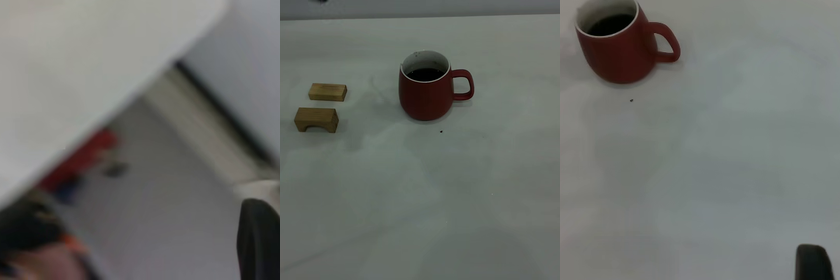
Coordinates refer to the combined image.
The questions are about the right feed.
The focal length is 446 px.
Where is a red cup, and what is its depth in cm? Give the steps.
Location: (617, 42)
Opposite edges: (584, 55), (649, 21)
Apparent span = sqrt((649 - 584)**2 + (55 - 21)**2) = 73 px
Physical span ~ 9.3 cm
Depth = focal length * physical span / apparent span = 446 * 9.3 / 73 = 56.8 cm
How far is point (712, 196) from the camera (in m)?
0.519
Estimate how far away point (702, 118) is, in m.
0.575
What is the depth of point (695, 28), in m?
0.656
